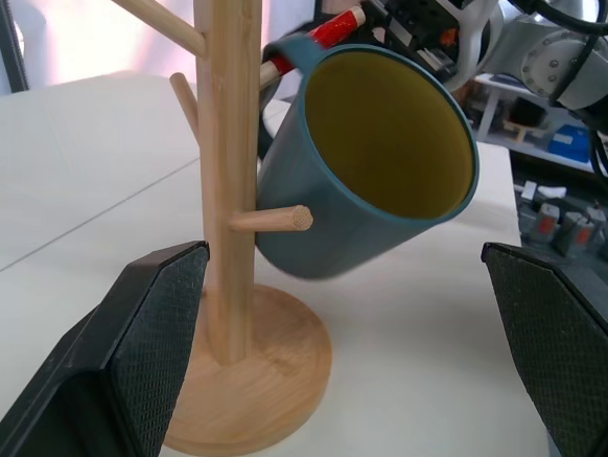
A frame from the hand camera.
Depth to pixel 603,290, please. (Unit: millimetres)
70 millimetres
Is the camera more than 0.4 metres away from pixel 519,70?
No
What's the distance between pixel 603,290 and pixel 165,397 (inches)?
3.1 inches
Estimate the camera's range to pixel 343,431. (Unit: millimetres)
231 millimetres
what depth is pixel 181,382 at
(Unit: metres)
0.084 metres
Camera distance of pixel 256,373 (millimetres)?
241 millimetres
